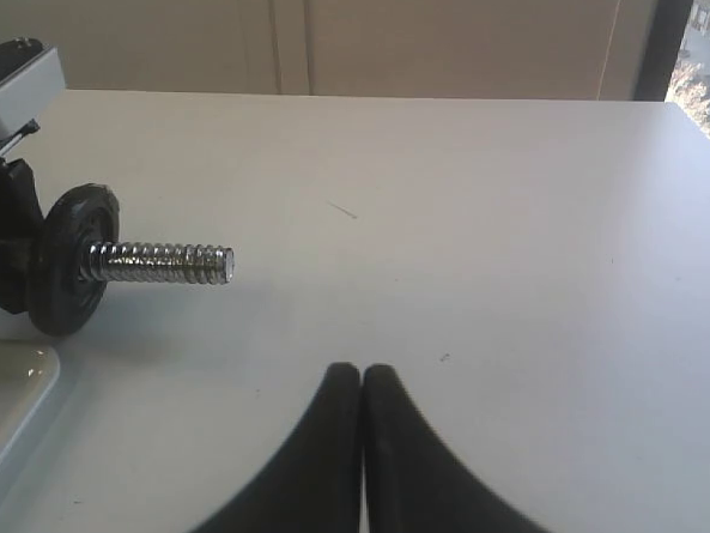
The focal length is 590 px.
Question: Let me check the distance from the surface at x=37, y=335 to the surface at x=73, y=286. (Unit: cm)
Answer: 5.7 cm

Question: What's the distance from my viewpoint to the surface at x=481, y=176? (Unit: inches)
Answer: 19.5 in

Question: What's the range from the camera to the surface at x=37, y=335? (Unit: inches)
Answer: 13.7 in

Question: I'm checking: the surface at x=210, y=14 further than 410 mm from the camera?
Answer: Yes

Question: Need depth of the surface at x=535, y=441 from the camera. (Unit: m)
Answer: 0.284 m

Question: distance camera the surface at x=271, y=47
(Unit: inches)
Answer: 34.1 in

